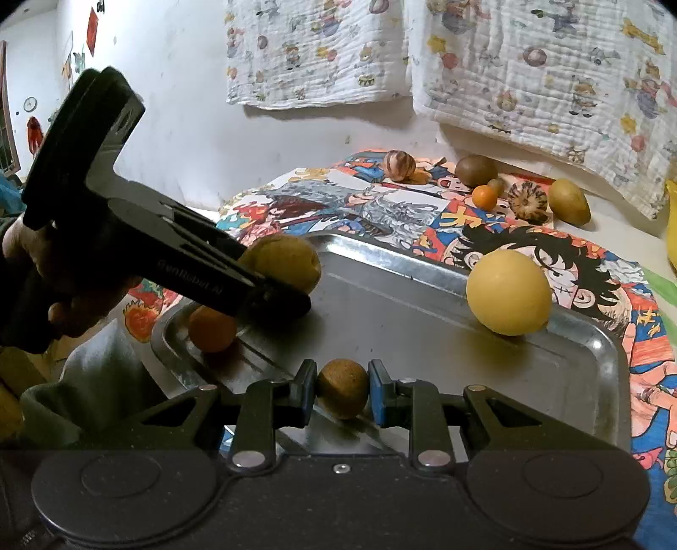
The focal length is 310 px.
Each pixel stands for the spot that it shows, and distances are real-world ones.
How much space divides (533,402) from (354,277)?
17.0 centimetres

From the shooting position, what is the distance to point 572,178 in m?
0.371

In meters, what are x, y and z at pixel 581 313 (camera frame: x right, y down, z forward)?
(0.204, 0.019, 0.213)

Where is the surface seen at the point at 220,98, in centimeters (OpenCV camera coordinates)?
(-34.8, -55.3, 73.5)

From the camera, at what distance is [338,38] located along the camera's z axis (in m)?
0.458

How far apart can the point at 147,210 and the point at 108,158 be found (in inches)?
1.86

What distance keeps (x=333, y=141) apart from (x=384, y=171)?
0.237m

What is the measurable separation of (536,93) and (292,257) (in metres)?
0.427

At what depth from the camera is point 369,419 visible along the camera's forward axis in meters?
0.161

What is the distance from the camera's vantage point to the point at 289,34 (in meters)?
0.498

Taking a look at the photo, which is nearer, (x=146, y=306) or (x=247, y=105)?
(x=146, y=306)

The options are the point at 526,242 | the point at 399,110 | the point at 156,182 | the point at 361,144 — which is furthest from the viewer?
the point at 156,182

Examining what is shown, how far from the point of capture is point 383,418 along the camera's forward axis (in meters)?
0.101

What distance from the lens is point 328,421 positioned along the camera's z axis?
16.2 centimetres

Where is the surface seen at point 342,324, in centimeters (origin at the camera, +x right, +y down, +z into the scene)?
(0.0, 2.3, 22.2)

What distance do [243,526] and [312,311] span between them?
0.650ft

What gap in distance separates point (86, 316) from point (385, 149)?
564 mm

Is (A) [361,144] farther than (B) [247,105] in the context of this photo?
No

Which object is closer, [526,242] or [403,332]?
[403,332]

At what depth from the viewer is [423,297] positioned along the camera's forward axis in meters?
0.240

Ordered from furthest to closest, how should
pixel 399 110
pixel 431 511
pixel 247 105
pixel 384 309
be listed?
pixel 247 105 > pixel 399 110 > pixel 384 309 > pixel 431 511

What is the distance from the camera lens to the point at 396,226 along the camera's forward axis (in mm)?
337

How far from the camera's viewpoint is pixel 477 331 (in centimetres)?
20.8
